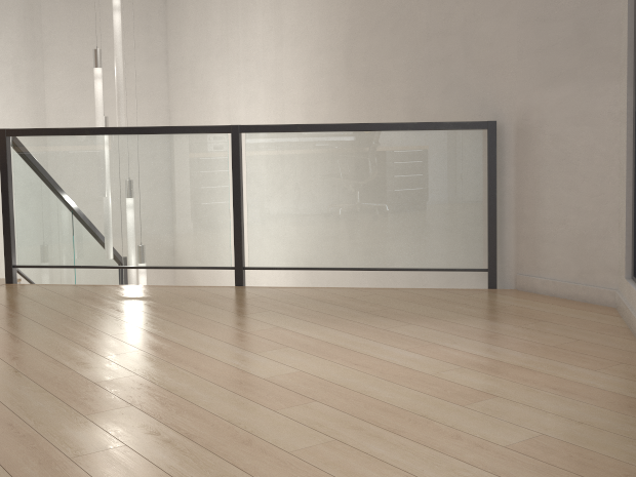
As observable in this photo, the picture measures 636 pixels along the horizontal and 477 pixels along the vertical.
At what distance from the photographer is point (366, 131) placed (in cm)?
546

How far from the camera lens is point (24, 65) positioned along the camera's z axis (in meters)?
8.02

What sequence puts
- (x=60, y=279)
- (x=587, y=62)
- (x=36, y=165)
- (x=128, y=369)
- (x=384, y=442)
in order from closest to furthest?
(x=384, y=442), (x=128, y=369), (x=587, y=62), (x=36, y=165), (x=60, y=279)

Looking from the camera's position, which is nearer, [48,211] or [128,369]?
[128,369]

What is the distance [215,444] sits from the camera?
9.45 ft

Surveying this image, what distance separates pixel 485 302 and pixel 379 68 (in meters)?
2.05

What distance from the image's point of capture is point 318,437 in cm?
292

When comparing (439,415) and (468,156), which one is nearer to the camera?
(439,415)

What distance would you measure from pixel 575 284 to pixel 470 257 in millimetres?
693

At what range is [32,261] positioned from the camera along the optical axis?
235 inches

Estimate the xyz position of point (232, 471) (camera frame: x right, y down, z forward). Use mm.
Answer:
(-245, 668, 2656)

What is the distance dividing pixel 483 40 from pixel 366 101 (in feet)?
4.00

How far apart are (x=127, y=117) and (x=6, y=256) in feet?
10.4

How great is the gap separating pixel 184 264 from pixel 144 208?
431 millimetres

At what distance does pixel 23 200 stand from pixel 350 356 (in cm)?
296

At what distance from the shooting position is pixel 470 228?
542 cm

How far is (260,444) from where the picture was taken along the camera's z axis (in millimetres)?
2869

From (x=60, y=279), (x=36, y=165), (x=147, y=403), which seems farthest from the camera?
(x=60, y=279)

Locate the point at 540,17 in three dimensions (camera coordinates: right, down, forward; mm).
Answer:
(1254, -1245, 5048)

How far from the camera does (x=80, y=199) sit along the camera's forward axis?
19.2 feet

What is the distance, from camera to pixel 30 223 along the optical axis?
5.94 meters

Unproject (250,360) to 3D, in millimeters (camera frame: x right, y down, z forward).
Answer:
(-283, 516, 3895)
